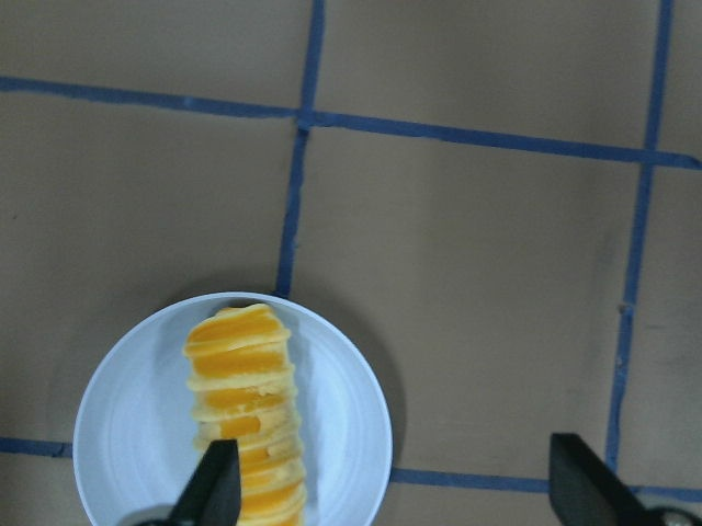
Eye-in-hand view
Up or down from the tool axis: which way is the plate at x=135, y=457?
The gripper should go down.

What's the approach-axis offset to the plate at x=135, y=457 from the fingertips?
Roughly 176 mm ahead of the tips.

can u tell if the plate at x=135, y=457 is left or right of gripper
Hmm, left.

